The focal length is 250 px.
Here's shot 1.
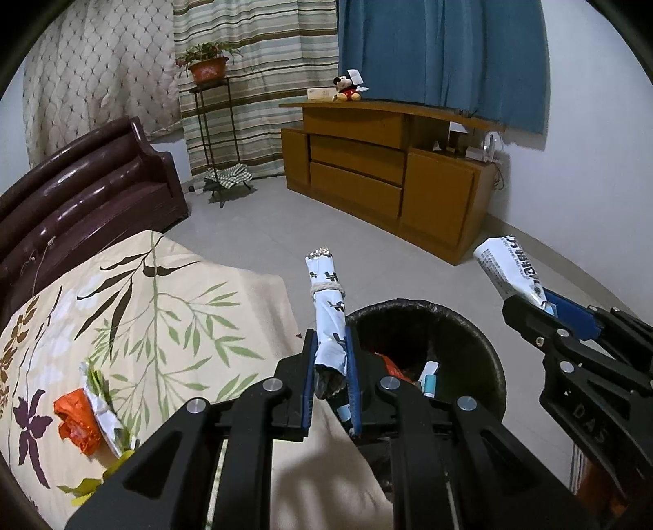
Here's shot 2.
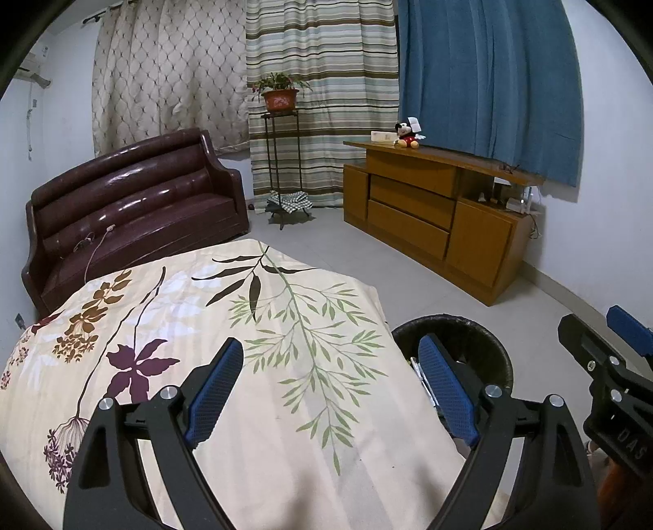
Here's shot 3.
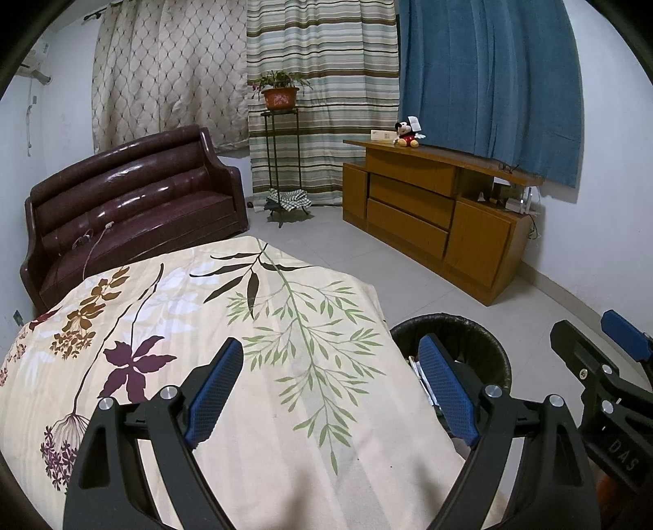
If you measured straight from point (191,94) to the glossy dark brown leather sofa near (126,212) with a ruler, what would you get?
about 122.0 cm
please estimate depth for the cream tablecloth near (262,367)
about 24.8 cm
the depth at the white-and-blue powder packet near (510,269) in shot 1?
about 12.5 cm
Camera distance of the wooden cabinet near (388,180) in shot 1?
about 114.9 cm
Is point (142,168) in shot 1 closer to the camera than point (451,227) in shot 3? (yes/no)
no
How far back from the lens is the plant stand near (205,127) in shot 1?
about 147.1 cm
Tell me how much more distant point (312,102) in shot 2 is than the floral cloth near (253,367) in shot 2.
about 157.0 cm
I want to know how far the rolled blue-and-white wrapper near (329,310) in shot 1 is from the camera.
about 12.9 cm
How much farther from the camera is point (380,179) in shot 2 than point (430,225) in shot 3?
21.4 cm
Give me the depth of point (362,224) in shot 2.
about 188.2 cm
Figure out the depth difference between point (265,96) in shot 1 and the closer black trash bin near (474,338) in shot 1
about 130.4 cm
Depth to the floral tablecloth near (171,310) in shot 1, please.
about 20.0 cm
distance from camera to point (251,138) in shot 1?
about 177.9 cm
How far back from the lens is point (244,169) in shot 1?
about 177.8 cm
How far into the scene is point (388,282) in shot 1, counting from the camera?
about 106.3 cm
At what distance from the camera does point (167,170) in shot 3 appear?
about 168.7 cm
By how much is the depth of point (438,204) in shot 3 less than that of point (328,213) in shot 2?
106.4 cm
